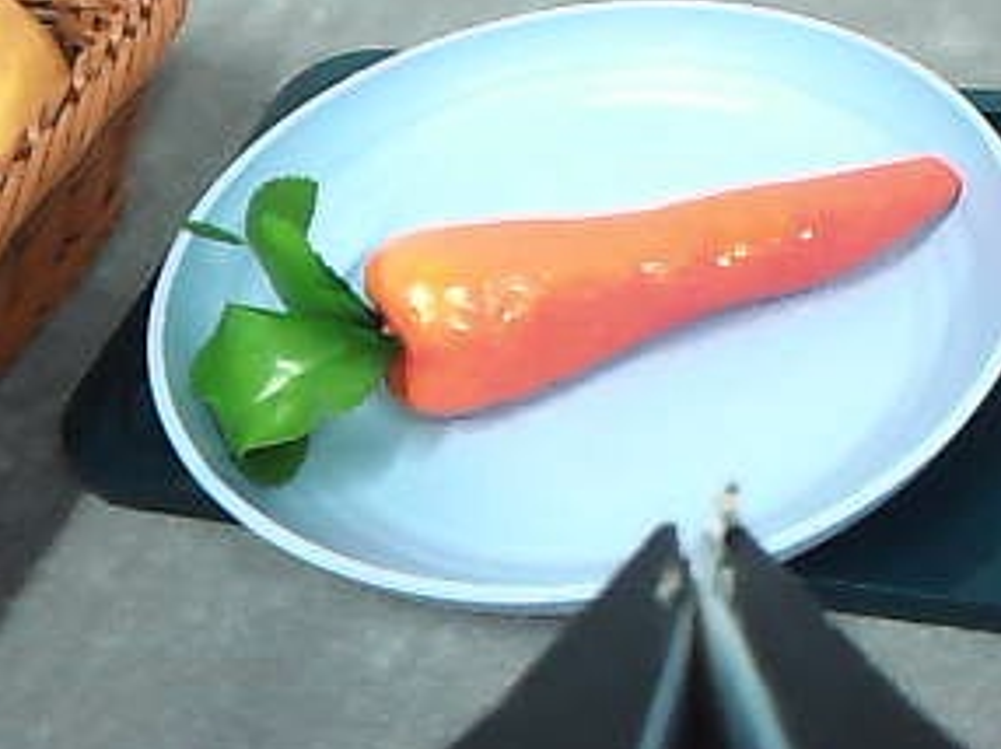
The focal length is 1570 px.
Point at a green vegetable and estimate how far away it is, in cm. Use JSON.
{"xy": [274, 372], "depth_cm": 32.8}
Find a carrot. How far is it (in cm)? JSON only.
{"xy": [502, 309], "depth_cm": 33.0}
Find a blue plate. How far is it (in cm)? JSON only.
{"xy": [820, 397], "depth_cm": 34.9}
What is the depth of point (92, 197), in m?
0.399
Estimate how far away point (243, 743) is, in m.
0.312
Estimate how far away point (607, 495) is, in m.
0.336
